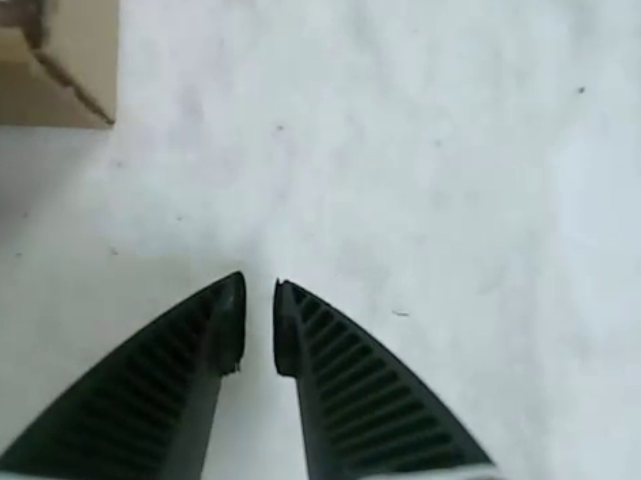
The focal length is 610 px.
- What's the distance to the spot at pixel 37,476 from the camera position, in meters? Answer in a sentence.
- In this image, the depth of the spot at pixel 37,476 is roughly 0.080 m.
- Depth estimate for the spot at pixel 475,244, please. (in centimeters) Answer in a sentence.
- The camera is separated from the spot at pixel 475,244 by 18.7 cm.
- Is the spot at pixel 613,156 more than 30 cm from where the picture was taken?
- No
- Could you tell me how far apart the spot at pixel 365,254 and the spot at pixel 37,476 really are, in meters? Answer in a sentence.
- The Euclidean distance from the spot at pixel 365,254 to the spot at pixel 37,476 measures 0.117 m.
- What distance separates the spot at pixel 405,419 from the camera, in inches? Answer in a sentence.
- Relative to the camera, the spot at pixel 405,419 sits at a depth of 3.8 in.
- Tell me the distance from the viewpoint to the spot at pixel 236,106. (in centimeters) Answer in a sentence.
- From where the picture was taken, the spot at pixel 236,106 is about 17.8 cm away.
